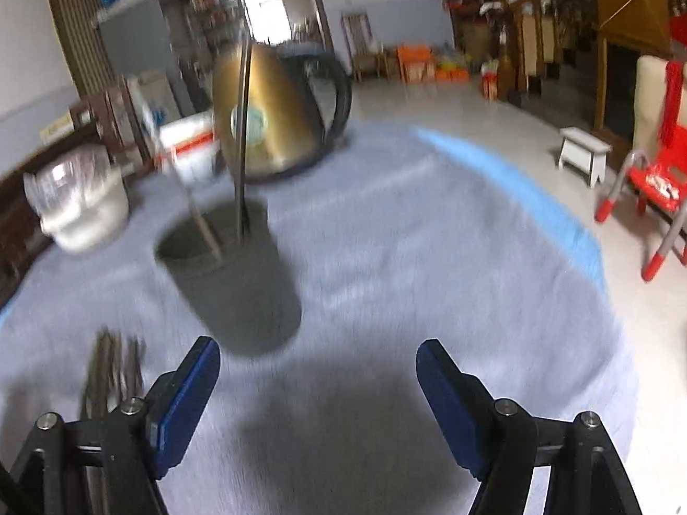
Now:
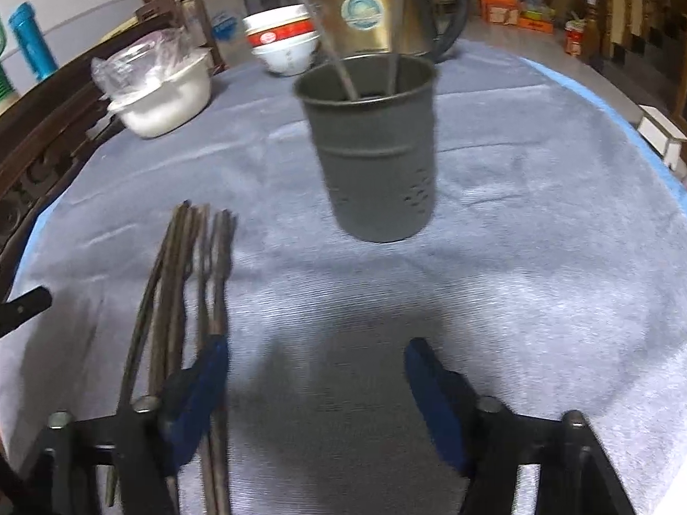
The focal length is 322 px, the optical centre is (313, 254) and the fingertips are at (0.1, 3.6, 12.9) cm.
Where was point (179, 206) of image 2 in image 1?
[100, 331]
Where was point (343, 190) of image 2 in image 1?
[209, 324]
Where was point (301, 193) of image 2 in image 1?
[194, 318]
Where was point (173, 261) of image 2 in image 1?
[98, 382]
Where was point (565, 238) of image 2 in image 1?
[429, 327]
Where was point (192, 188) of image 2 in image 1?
[112, 310]
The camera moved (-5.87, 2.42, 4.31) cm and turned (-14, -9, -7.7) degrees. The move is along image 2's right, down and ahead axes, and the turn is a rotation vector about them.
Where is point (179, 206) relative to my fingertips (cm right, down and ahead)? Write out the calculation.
Same point in image 1: (100, 331)
Lens distortion: too large to triangulate
Depth ≈ 26.4 cm
Right of the camera ≈ -11.8 cm
Down from the camera ≈ -4.2 cm
Offset = (right, down, depth) - fingertips = (-11.8, -4.2, 26.4) - (0.1, 3.6, 12.9) = (-11.9, -7.8, 13.5) cm
Between the fingers? no
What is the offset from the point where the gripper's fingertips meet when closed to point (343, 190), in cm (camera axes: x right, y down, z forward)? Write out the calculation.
Same point in image 1: (209, 324)
Lens distortion: too large to triangulate
Depth ≈ 18.5 cm
Right of the camera = (x - centre x) · depth / focal length = (343 - 313) · 18.5 / 322 = 1.7 cm
Down from the camera = (y - centre y) · depth / focal length = (190 - 254) · 18.5 / 322 = -3.7 cm
Offset = (right, down, depth) - fingertips = (1.7, -3.7, 18.5) - (0.1, 3.6, 12.9) = (1.6, -7.3, 5.6) cm
Between the fingers? no
